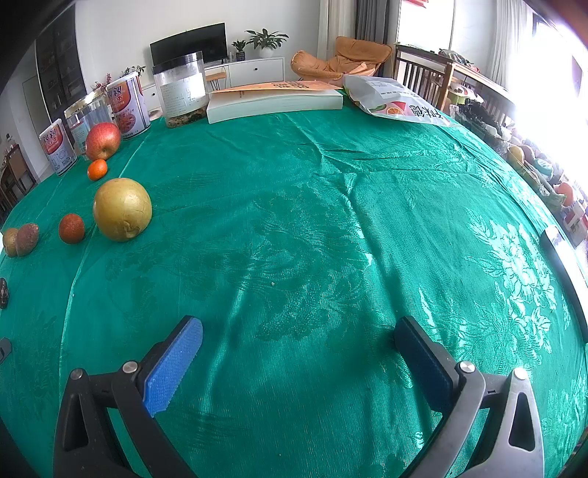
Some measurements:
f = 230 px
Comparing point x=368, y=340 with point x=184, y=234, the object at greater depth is point x=184, y=234.
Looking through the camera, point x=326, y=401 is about 9cm away.
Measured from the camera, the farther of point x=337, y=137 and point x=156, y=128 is point x=156, y=128.
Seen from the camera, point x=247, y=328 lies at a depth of 11cm.
